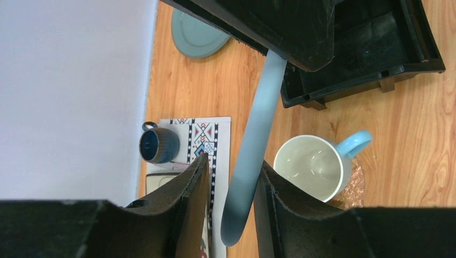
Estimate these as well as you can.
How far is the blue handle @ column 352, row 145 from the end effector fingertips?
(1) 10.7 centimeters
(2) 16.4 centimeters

2

